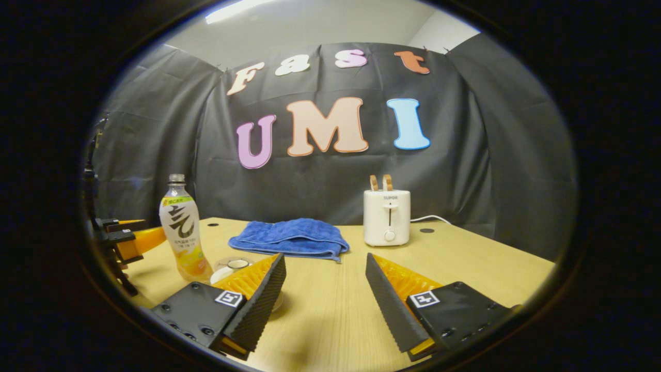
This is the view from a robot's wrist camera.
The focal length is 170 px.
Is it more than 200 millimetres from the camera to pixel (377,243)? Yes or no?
Yes

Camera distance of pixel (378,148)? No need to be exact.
675 millimetres

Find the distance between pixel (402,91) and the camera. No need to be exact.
646 millimetres

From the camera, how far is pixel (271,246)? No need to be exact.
374 millimetres

